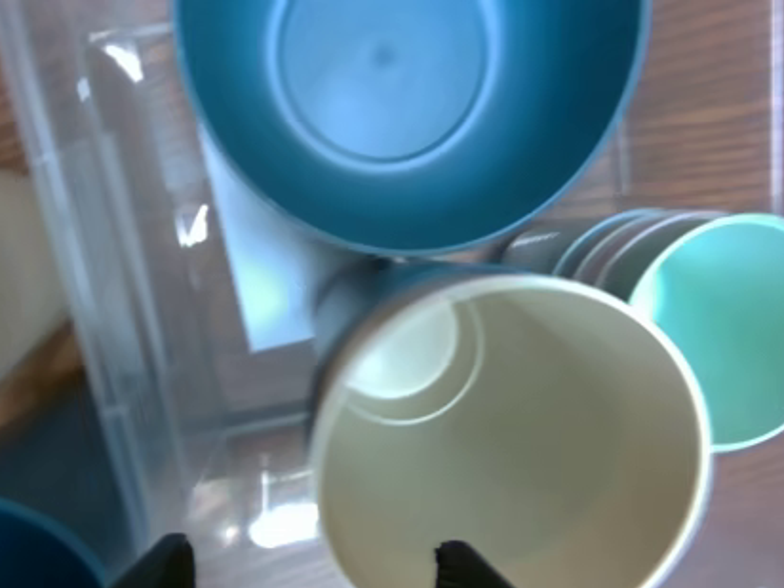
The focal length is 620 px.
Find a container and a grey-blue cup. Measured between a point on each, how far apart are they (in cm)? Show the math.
Container: pixel (760, 132), depth ≈ 32.9 cm
Grey-blue cup: pixel (408, 115), depth ≈ 28.5 cm
Offset across the image ≈ 19.7 cm
Depth offset = 32.9 − 28.5 = 4.4 cm
Total distance = √(offset across the image² + depth offset²) = √(19.7² + 4.4²) = 20.2 cm
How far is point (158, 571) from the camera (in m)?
0.079
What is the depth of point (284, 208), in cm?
22.5
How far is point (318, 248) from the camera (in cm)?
32.1
